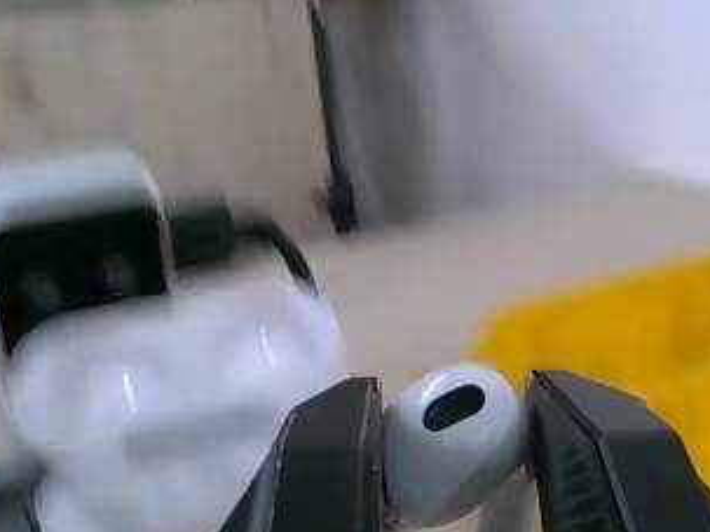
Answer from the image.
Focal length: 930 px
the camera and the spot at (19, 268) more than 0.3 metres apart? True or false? False
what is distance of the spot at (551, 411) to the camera Roughly 0.088 metres
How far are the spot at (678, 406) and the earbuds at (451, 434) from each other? Roughly 0.303 metres
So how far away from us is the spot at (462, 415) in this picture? Roughly 0.093 metres
